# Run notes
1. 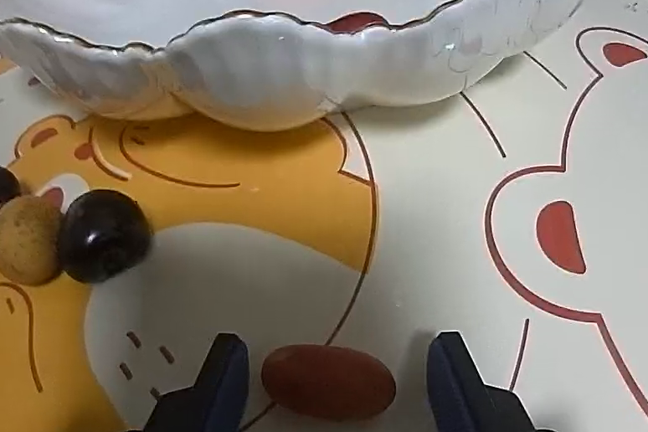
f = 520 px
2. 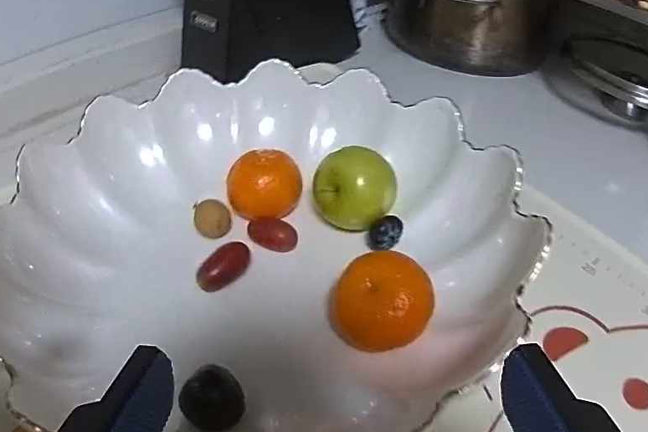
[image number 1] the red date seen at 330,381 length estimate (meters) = 0.032
